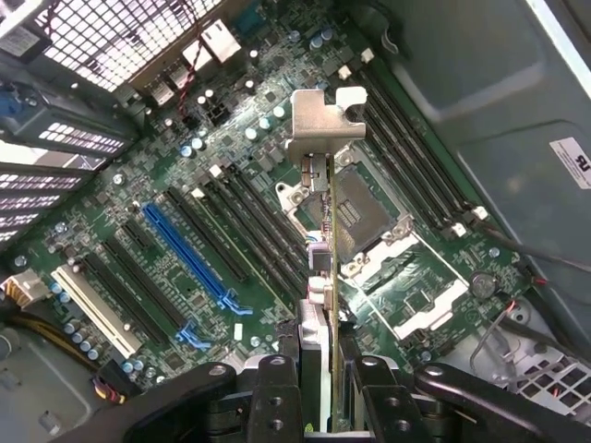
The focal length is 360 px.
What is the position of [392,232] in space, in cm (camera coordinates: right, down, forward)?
(7.6, 0.5, 28.1)

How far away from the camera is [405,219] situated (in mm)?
282

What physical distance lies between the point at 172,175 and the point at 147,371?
0.516ft

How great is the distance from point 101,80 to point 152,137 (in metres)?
0.06

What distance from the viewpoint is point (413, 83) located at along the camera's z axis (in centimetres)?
26.8

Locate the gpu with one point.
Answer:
[318,277]

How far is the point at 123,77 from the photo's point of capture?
229 mm

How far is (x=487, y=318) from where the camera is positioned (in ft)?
0.97

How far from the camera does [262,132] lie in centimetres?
27.4

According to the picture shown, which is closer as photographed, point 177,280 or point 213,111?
point 213,111

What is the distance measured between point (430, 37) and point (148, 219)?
0.754ft

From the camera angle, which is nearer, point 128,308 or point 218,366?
point 218,366

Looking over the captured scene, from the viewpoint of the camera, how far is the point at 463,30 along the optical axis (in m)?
0.19

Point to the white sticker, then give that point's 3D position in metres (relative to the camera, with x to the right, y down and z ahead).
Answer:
(573, 161), at (0.139, -0.032, 0.178)

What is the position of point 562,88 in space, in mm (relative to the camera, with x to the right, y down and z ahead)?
(115, -59, 154)

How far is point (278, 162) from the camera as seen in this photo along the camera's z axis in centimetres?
27.5

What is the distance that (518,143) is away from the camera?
20.6 cm

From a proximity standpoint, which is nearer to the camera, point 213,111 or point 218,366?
point 218,366

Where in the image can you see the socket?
[355,208]

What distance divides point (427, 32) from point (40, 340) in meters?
0.34
